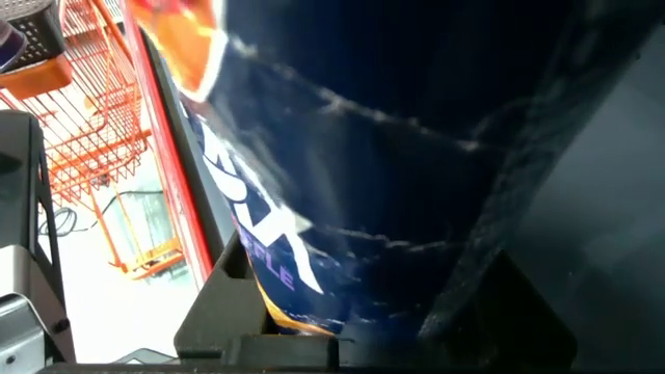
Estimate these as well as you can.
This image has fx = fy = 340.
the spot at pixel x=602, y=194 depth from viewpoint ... 19.1 centimetres.
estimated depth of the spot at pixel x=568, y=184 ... 19.7 centimetres.
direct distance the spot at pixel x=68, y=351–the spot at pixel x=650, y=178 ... 45.5 centimetres.
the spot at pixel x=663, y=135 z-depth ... 20.4 centimetres.
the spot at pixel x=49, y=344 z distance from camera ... 28.5 centimetres.
